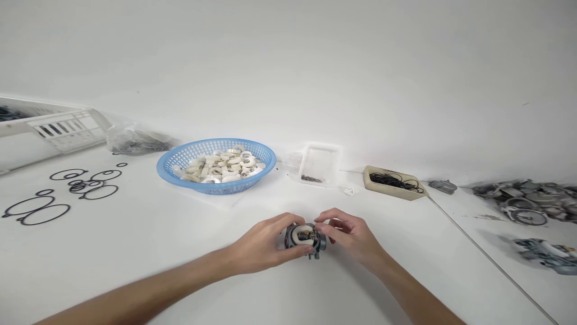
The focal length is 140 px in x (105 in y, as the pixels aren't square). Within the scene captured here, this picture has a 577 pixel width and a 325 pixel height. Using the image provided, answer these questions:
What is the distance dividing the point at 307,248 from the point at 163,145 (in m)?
0.630

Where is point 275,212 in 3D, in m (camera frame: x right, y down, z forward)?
(-0.041, 0.166, 0.352)

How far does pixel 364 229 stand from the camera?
9.40 inches

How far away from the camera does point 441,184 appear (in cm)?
52.1

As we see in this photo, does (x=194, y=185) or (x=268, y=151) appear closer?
(x=194, y=185)

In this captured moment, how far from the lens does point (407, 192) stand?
0.443 meters

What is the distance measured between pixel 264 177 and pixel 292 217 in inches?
9.66

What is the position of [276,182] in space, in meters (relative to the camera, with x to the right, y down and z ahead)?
(-0.047, 0.087, 0.445)

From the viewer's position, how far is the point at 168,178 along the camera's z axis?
291 mm

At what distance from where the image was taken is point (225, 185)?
31.1 centimetres

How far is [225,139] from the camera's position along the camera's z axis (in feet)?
1.601

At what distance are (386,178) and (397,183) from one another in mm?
37

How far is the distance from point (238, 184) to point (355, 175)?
16.85 inches

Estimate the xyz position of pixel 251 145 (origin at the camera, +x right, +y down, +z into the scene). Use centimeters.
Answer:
(-14.0, -7.5, 49.1)

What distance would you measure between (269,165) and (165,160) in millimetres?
248

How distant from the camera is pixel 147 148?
49.5cm

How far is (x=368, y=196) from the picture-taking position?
439 millimetres

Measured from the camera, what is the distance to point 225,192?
1.153 feet

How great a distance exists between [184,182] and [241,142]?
0.255 m

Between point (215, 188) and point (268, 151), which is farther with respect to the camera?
point (268, 151)
